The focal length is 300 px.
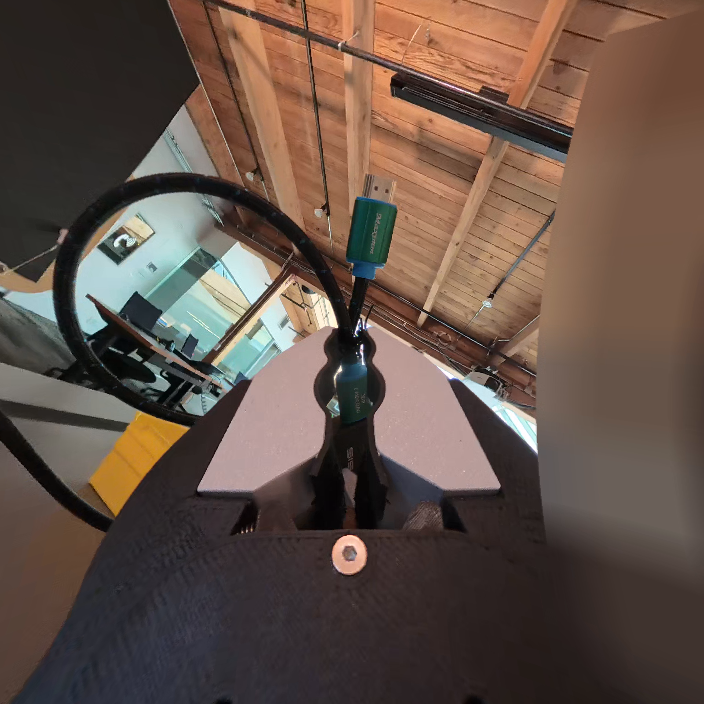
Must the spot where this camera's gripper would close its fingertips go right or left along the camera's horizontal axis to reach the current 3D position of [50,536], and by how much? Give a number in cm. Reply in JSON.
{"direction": "left", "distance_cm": 28.7}

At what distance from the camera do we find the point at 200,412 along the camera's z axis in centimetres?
440.2

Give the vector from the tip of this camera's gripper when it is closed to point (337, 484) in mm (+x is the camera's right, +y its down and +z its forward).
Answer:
(-7, 76, 4)

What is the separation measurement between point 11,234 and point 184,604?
50.2 cm

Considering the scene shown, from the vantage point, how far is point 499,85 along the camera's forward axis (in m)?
1.999

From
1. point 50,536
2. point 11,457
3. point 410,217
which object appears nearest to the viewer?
point 50,536

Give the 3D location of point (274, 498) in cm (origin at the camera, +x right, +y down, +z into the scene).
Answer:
(-1.7, 3.2, 6.4)

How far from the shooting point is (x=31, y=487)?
32.0 cm

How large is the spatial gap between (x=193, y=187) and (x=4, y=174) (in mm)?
411

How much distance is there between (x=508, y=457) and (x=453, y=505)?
0.019 m

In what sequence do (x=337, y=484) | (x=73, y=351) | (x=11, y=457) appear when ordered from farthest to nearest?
1. (x=11, y=457)
2. (x=337, y=484)
3. (x=73, y=351)

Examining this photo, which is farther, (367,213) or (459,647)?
(367,213)

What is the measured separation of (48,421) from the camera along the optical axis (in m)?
0.458

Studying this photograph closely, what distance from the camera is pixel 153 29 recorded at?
1.391ft

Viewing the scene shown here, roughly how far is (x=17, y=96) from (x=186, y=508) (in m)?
0.505

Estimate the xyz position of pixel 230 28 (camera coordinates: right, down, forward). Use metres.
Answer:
(-1.030, -2.734, 2.495)

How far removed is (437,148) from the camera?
257.8 centimetres

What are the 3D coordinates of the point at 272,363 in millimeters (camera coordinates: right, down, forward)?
(-27, 4, 102)

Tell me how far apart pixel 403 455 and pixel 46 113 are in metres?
0.537

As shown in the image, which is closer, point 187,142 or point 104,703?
point 104,703

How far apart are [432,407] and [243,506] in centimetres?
5.3

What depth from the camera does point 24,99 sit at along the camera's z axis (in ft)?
1.040

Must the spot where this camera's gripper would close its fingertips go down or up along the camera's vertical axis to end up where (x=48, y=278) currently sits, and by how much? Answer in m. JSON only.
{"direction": "up", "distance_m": 0.089}

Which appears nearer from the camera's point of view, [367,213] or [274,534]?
[274,534]

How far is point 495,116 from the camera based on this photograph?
180.8 centimetres

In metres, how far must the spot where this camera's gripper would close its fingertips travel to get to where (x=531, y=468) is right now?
0.094

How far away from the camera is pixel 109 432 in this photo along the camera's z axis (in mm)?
559
